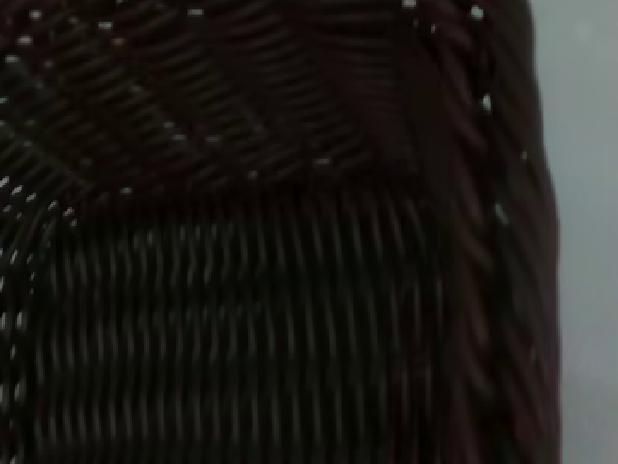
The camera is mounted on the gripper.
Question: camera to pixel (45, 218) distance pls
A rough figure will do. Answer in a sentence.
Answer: Relative to the camera, pixel (45, 218) sits at a depth of 340 mm.

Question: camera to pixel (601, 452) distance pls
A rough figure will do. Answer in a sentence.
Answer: Relative to the camera, pixel (601, 452) sits at a depth of 265 mm.

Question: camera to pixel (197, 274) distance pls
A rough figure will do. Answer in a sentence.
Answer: Relative to the camera, pixel (197, 274) sits at a depth of 319 mm.

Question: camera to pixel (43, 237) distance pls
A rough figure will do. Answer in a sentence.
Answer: Relative to the camera, pixel (43, 237) sits at a depth of 342 mm.

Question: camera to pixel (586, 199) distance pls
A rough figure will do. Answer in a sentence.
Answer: Relative to the camera, pixel (586, 199) sits at a depth of 281 mm.

